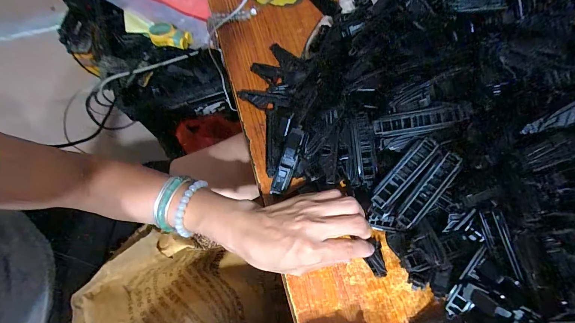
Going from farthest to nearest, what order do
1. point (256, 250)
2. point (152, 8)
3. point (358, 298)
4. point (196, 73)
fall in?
point (152, 8), point (196, 73), point (358, 298), point (256, 250)

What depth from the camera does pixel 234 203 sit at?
0.960ft

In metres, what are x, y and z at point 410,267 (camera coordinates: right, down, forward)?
(0.110, 0.096, 0.261)

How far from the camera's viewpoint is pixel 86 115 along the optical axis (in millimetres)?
1087

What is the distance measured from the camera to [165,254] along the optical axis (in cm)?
38.4

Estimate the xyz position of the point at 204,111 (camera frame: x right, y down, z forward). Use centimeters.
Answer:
(-23.3, -13.9, 81.4)

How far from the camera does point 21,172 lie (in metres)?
0.266

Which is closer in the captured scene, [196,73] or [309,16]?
[309,16]

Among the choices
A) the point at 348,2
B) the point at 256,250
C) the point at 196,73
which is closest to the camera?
the point at 256,250

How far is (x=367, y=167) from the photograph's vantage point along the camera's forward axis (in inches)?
11.96

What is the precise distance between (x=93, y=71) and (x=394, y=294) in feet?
3.909

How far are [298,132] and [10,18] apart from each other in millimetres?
1629

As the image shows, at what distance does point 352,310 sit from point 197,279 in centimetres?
32.0

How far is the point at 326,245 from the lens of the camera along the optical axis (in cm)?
24.6

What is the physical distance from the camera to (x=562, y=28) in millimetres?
232

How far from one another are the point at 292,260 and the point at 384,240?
11.7 centimetres

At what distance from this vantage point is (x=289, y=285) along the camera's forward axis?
0.292 metres

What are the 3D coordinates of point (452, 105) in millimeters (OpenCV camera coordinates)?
(144, -49, 254)

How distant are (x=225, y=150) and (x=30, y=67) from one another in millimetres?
1121

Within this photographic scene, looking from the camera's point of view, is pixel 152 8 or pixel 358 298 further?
pixel 152 8

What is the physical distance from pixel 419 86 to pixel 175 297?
18.35 inches

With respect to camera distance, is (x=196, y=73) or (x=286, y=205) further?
(x=196, y=73)

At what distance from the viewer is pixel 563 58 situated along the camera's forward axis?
0.736ft
